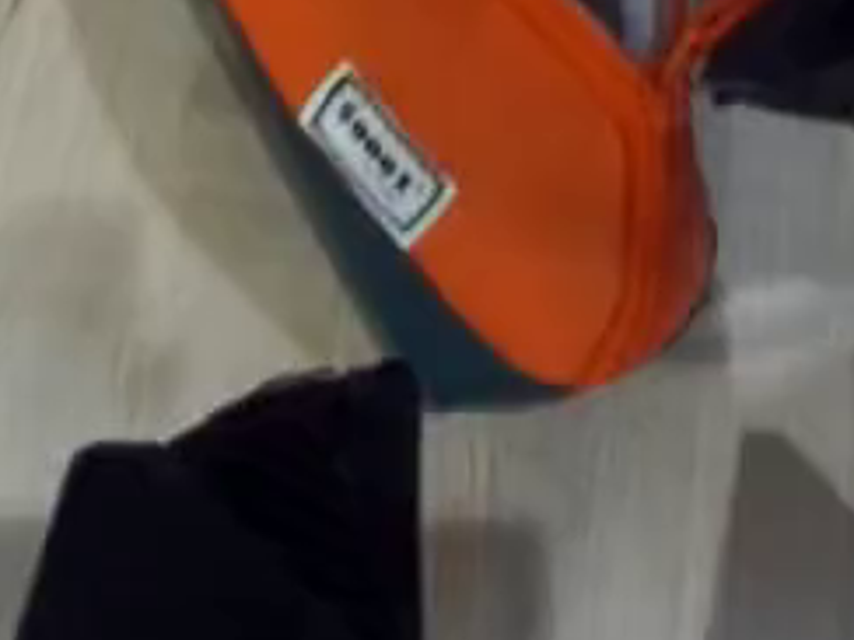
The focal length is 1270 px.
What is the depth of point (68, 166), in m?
0.301
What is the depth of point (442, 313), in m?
0.282
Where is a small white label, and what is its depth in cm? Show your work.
Pixel: (404, 187)
Endpoints: (317, 89), (432, 221)
Span in pixels = sqrt((432 - 317)**2 + (221 - 89)**2) = 175 px
True span ~ 3.7 cm
Distance from the camera = focal length * true span / span in pixels = 1270 * 3.7 / 175 = 26.9 cm
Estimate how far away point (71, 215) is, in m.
0.298
